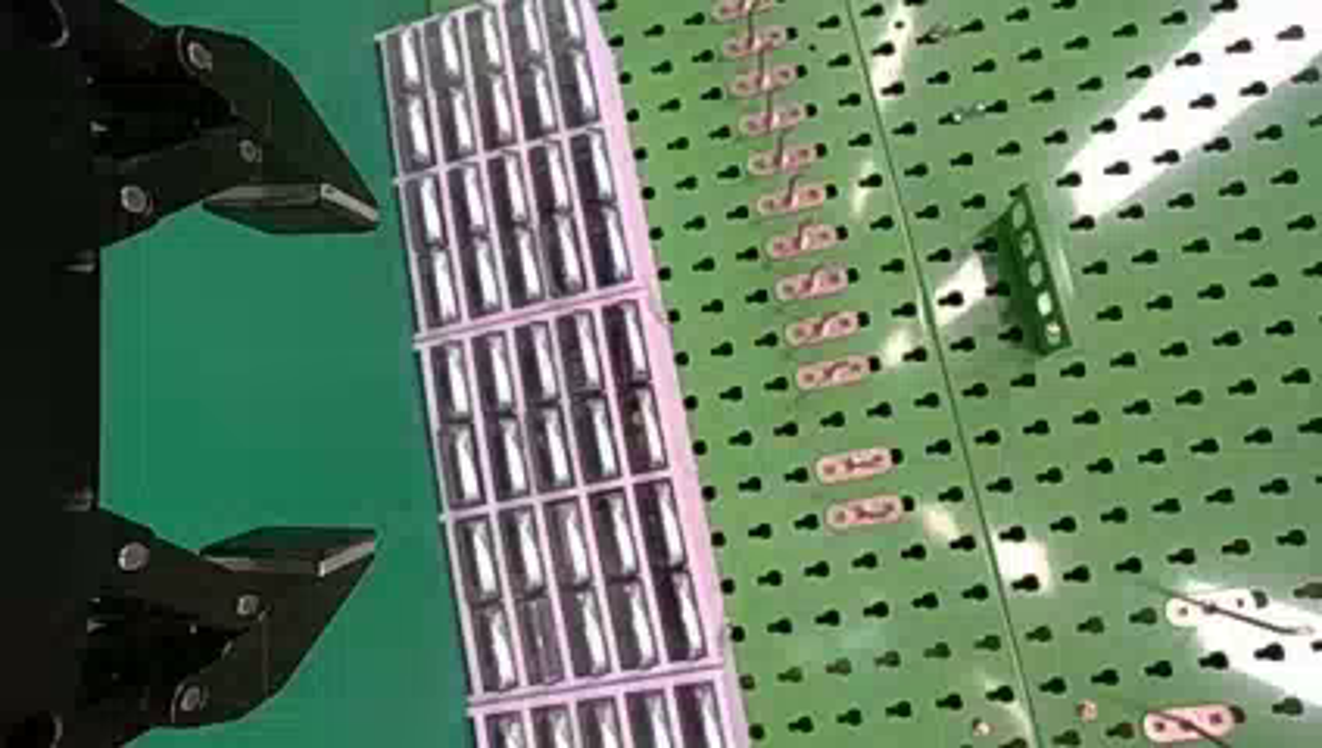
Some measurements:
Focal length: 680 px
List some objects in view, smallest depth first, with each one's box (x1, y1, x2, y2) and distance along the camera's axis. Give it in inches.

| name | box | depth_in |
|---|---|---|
| green plastic bracket | [991, 184, 1076, 355] | 26.5 |
| green pegboard | [602, 0, 1322, 745] | 27.3 |

